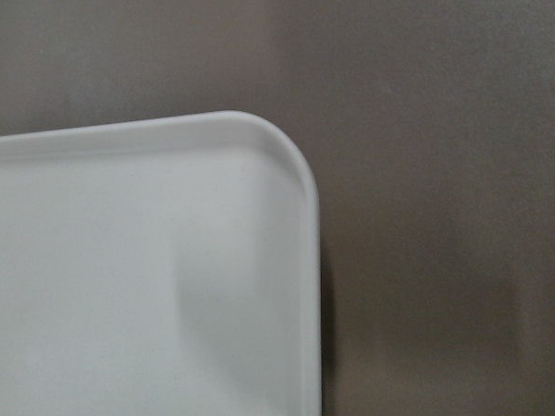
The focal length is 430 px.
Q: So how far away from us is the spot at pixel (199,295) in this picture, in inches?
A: Estimated at 8.1 in.
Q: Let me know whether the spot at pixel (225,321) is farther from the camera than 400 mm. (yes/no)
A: No
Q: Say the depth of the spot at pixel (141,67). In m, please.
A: About 0.261 m.
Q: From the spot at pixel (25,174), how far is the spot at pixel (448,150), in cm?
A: Looks like 22.4 cm.
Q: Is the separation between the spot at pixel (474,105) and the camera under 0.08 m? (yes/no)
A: No
